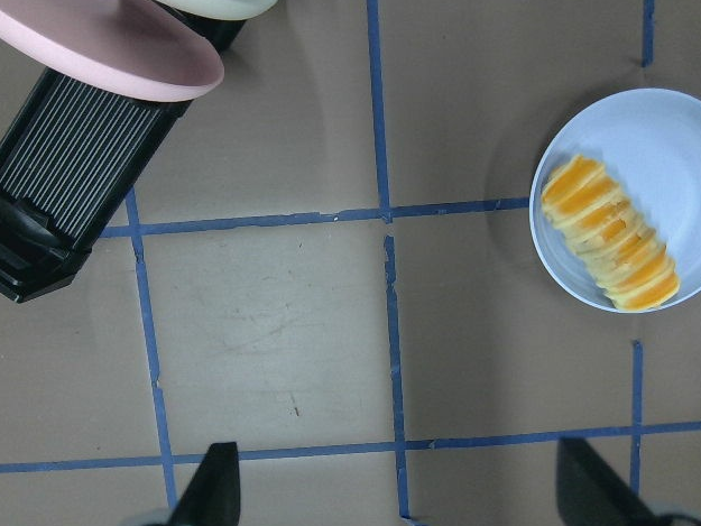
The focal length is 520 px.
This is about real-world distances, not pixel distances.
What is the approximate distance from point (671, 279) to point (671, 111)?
150mm

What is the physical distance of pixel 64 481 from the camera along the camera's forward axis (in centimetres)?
54.0

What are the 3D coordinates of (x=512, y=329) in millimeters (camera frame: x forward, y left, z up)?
(507, -158, -65)

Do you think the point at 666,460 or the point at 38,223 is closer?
the point at 38,223

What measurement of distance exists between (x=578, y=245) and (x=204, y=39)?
363mm

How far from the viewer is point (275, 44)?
0.462 meters

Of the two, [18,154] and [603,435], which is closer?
[18,154]

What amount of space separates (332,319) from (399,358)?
0.078 meters

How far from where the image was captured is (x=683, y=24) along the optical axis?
0.457 metres

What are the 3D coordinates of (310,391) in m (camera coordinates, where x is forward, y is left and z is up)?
(0.520, 0.040, -0.129)

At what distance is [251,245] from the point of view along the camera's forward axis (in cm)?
49.5

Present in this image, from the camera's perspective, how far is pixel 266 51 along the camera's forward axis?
463 mm

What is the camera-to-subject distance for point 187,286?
19.77 inches

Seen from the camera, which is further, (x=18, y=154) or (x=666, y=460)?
(x=666, y=460)

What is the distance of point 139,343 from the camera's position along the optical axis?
51.3 centimetres

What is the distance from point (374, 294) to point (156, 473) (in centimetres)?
29.4

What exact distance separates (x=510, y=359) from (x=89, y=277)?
41.9 cm

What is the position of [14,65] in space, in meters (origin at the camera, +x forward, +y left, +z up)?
(0.467, 0.303, 0.178)

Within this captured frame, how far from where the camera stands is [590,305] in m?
0.504

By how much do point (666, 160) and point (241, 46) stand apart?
1.319 feet

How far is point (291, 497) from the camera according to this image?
1.773ft
